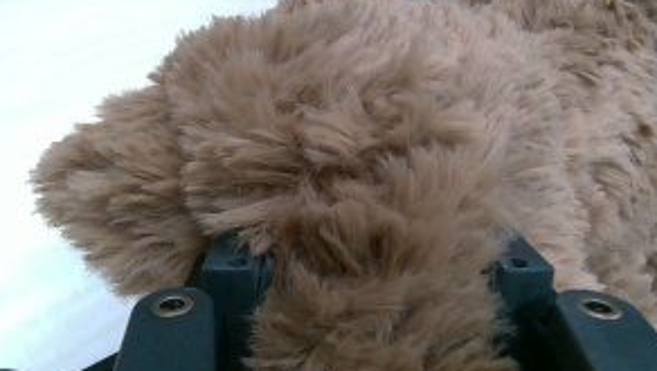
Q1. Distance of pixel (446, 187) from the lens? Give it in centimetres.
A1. 7.9 centimetres.

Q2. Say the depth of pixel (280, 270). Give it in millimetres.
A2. 81 millimetres.

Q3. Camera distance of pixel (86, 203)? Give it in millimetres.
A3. 98 millimetres.

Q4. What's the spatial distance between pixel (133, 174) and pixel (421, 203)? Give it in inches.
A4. 2.2 inches.

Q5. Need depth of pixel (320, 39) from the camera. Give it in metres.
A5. 0.090 metres.

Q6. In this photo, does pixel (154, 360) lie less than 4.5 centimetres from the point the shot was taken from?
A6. Nope.

